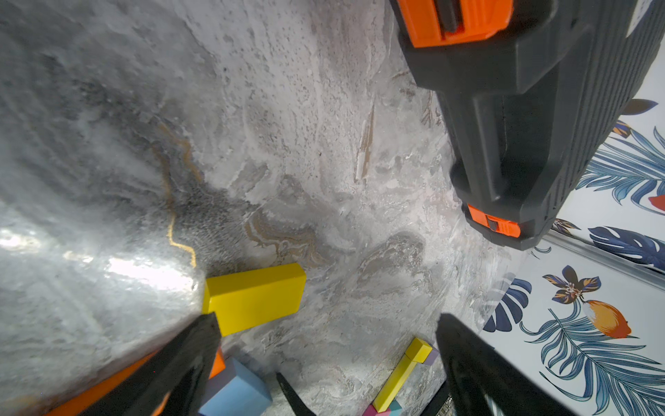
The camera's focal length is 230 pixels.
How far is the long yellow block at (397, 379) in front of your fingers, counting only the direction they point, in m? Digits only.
0.14
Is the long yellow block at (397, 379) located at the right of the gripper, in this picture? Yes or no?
Yes
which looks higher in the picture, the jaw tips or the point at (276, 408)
The jaw tips
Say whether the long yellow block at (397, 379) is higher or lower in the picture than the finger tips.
Lower
